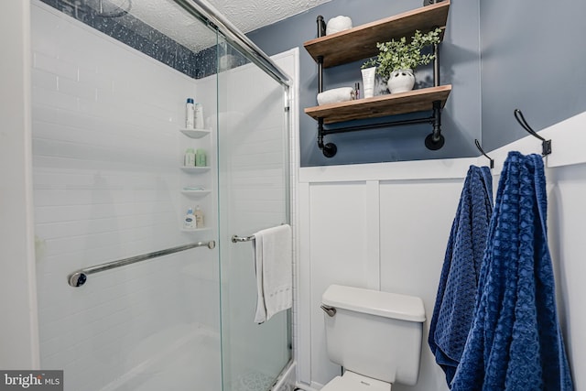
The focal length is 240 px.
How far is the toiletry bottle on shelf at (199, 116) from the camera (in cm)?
128.6
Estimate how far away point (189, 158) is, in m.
1.32
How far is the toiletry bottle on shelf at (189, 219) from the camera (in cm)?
135.0
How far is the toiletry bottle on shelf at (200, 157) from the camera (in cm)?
129.0
